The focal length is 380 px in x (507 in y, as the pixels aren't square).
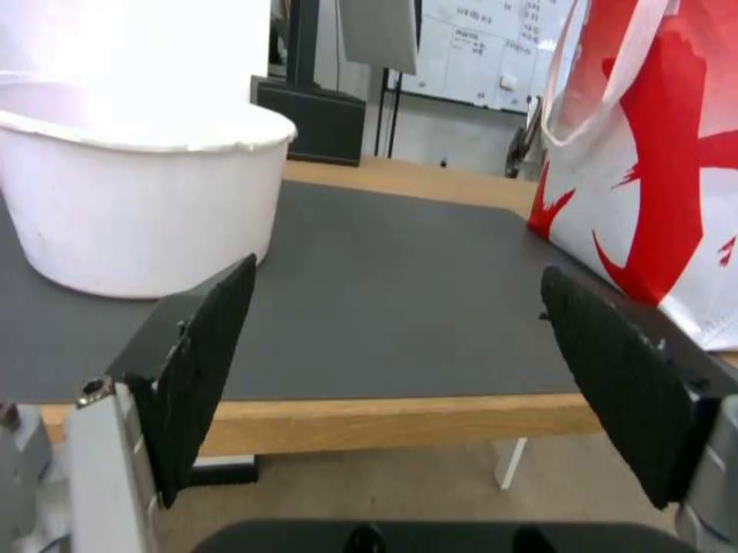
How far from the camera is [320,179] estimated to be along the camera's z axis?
2.032ft

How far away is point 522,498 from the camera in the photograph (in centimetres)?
130.7

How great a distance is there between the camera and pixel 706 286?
1.148ft

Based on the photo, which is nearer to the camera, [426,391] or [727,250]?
[426,391]

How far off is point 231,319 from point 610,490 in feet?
5.605

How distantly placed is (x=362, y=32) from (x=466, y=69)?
1.354 m

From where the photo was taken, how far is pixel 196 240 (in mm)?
274

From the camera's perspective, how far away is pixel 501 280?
1.364ft

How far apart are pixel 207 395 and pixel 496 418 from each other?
231 mm

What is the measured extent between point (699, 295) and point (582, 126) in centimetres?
16.9

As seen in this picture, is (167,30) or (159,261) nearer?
(159,261)

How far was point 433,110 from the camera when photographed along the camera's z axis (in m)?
3.227

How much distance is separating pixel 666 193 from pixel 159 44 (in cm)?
83.2

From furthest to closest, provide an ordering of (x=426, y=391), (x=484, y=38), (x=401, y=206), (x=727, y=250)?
(x=484, y=38) > (x=401, y=206) > (x=727, y=250) > (x=426, y=391)

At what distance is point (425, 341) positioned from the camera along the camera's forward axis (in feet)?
0.998

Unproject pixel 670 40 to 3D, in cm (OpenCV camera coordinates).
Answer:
(28.5, -16.8, 34.7)

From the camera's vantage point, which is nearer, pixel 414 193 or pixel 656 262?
pixel 656 262

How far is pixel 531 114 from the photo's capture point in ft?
7.540

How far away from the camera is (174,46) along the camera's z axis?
724 mm

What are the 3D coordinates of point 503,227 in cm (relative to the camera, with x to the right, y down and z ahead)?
(20.9, -5.8, 57.6)

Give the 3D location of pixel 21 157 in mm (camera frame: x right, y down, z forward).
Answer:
(-220, -57, 233)

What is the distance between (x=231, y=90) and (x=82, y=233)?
1.948ft

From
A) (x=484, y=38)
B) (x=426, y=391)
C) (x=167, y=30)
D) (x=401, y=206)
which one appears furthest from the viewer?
(x=484, y=38)
